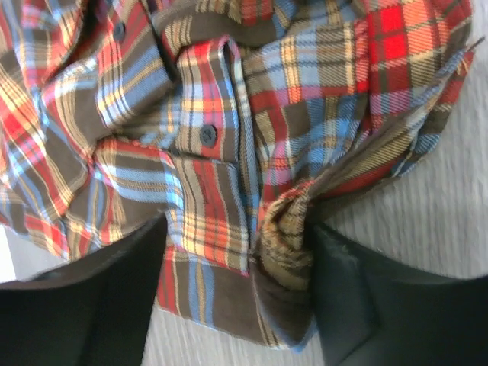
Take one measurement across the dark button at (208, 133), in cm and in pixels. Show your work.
Actual size ≈ 1.1 cm
Edges: (208, 125), (208, 147)
Size in pixels = 147 - 125 = 22 px
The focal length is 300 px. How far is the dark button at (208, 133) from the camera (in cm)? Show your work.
Depth = focal length × actual size / size in pixels = 300 × 1.1 / 22 = 15.0 cm
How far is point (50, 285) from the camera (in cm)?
6.4
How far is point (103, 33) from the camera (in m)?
0.204
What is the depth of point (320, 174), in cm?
12.7
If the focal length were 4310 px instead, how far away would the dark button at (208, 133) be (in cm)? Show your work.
Depth = focal length × actual size / size in pixels = 4310 × 1.1 / 22 = 215.5 cm
